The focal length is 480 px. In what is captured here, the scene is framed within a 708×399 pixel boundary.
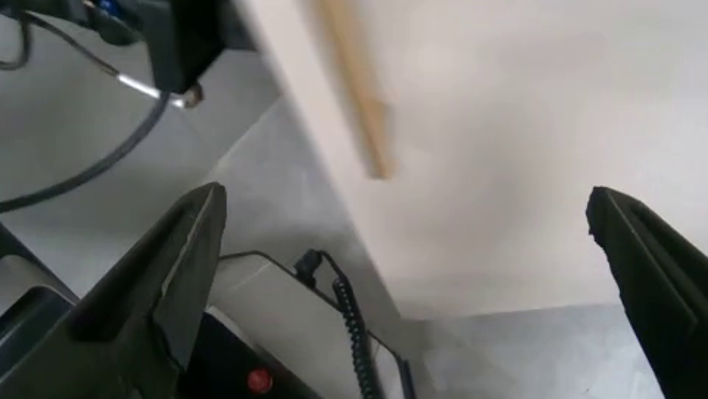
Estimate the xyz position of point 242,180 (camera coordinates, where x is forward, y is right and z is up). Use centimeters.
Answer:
(100.3, -22.7, 3.9)

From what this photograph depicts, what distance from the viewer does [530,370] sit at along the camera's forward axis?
72.4cm

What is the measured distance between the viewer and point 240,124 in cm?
103.6

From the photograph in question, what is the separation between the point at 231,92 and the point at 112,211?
318mm

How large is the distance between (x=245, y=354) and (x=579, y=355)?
49.5 cm

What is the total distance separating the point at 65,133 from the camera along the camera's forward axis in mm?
771

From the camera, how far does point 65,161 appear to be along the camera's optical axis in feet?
2.609

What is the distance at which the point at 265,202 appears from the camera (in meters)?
0.967

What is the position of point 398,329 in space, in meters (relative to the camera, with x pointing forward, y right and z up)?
(0.799, 0.075, -0.217)

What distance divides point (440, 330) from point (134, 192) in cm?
62.0

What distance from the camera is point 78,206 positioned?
0.857 metres

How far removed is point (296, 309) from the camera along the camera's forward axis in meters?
0.697

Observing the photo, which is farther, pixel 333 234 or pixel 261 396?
pixel 333 234

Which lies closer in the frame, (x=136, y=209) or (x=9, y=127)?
(x=9, y=127)

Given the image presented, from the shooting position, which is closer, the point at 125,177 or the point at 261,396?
the point at 261,396

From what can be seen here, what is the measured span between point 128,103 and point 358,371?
575mm

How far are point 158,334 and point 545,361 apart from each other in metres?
0.756

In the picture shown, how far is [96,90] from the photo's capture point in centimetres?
77.1

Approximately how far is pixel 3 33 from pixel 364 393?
2.184ft

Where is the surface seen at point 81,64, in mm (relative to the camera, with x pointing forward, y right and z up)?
(735, -402, 201)

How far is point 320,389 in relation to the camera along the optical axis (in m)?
0.628
